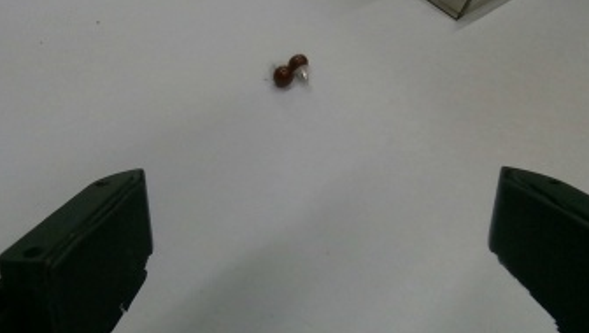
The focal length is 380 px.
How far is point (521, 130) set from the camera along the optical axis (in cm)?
21.0

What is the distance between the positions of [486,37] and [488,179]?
0.402 feet

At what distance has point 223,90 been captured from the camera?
20.1cm

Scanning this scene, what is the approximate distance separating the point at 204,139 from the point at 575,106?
215 mm

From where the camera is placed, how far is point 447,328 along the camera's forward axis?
0.14 metres

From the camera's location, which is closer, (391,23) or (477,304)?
(477,304)

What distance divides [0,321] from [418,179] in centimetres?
16.4

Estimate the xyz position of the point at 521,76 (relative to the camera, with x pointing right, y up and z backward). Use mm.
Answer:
(140, 56, -238)

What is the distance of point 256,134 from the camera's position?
18.6 cm

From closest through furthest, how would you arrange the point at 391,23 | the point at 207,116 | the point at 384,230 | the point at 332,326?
the point at 332,326
the point at 384,230
the point at 207,116
the point at 391,23

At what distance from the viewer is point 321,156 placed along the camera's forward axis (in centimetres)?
18.3

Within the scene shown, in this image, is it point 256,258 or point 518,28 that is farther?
point 518,28

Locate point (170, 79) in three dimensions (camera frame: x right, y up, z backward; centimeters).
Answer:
(-6.6, 4.6, -20.0)

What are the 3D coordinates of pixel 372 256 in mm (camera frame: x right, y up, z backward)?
(32, -37, -157)

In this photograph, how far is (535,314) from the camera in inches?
5.95

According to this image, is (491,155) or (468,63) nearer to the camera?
(491,155)

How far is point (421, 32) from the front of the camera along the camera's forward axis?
253 millimetres

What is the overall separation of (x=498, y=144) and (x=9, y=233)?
8.98 inches

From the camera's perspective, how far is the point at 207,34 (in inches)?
8.88

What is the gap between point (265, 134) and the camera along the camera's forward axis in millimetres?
187

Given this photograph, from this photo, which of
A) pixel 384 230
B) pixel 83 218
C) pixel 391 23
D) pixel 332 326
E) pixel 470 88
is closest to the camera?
pixel 83 218

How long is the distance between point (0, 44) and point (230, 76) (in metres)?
0.13

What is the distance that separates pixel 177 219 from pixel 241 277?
36mm
